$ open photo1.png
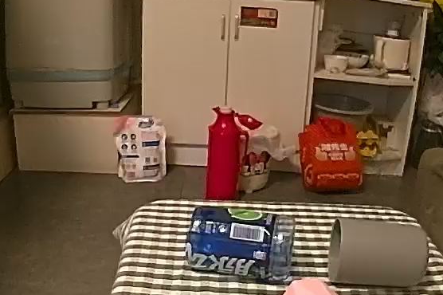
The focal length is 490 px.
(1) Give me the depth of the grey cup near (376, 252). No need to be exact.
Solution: 49 cm
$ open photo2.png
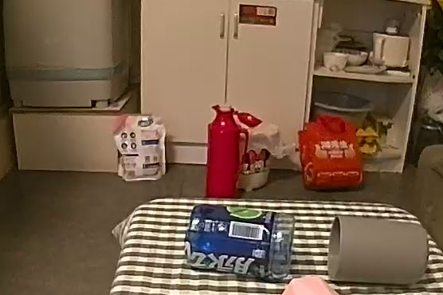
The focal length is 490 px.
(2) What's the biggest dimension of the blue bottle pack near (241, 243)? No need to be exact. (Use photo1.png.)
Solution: 11 cm
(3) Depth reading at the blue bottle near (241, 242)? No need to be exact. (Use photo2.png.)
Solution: 50 cm
